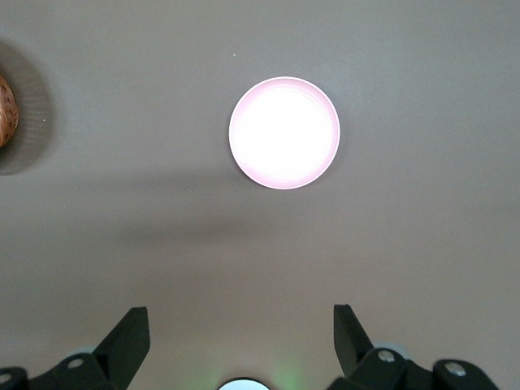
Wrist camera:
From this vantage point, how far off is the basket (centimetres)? 54.8
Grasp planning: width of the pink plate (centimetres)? 19.6
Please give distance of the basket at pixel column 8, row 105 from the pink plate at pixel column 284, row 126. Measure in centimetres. 48.9
